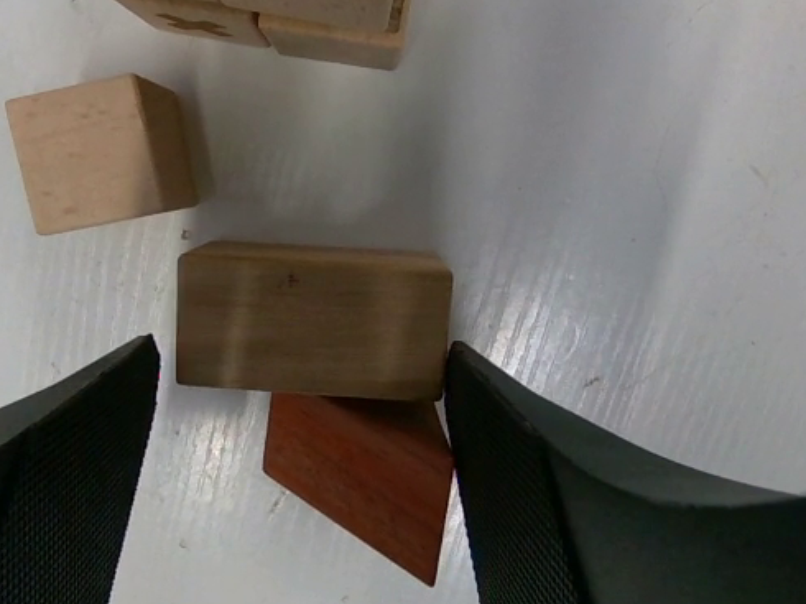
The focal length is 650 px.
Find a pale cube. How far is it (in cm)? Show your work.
Position in the image: (102, 152)
Endpoints: (89, 83), (118, 222)
Size in pixels = sqrt((118 - 89)^2 + (222 - 83)^2) = 142 px
Physical size: about 2.9 cm
Depth = focal length * physical size / size in pixels = 650 * 2.9 / 142 = 13.3 cm
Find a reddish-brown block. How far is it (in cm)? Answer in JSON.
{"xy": [359, 479], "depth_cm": 14.6}
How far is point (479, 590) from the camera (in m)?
0.119
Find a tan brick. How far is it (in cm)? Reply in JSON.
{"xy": [313, 321], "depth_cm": 13.9}
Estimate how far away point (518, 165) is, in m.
0.161
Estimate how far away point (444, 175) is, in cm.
16.2
